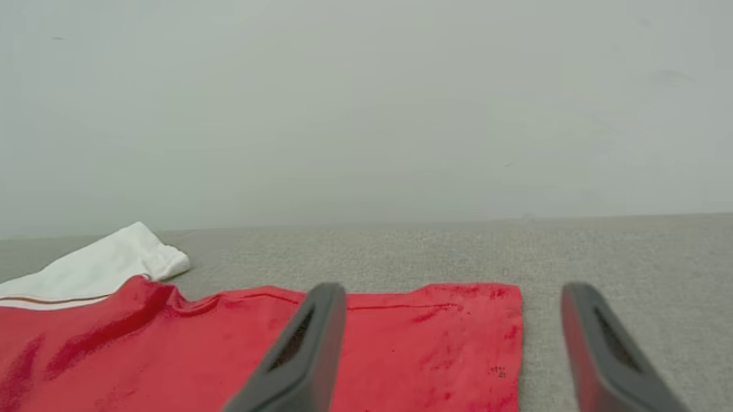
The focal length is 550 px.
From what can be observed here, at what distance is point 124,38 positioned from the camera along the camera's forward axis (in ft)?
2.155

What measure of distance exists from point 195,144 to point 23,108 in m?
0.219

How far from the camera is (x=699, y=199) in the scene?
57.3 cm

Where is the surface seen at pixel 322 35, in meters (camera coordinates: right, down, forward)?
(-0.044, -0.176, 0.600)

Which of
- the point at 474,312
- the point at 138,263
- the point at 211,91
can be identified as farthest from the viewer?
the point at 211,91

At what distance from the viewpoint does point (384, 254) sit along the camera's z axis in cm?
42.2

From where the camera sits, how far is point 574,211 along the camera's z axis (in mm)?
617

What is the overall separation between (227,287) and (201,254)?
0.078 metres

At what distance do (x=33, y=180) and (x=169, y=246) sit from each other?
0.391 metres

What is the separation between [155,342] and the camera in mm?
350

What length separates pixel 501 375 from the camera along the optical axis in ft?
0.874

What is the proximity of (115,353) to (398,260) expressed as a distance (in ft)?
0.635

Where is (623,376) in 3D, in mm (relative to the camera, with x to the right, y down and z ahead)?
(38, 25, 75)

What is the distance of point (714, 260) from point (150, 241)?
43.9 centimetres

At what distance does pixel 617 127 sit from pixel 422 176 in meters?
0.224

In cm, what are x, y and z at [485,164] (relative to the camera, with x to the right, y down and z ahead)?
(13.6, -4.8, 61.8)

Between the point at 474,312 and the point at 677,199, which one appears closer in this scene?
the point at 474,312

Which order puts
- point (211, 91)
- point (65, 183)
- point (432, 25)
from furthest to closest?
point (65, 183)
point (211, 91)
point (432, 25)

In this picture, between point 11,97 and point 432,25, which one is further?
point 11,97

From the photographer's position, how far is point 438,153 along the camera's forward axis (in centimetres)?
62.6

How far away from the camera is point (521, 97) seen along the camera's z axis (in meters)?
0.577

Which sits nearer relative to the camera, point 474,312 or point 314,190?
point 474,312

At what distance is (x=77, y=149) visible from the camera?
29.13 inches
